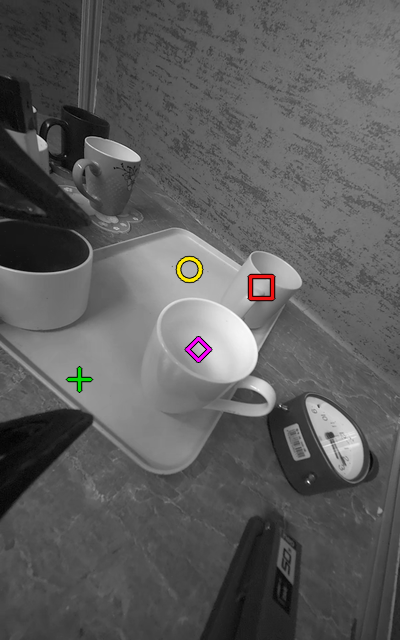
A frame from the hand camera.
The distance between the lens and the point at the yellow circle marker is 41.4 centimetres.
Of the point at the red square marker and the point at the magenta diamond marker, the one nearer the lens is the point at the magenta diamond marker.
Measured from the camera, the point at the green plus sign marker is 21.9 centimetres away.
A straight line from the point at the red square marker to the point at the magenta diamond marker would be 12.2 centimetres long.
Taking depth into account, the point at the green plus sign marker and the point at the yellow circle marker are 25.9 centimetres apart.
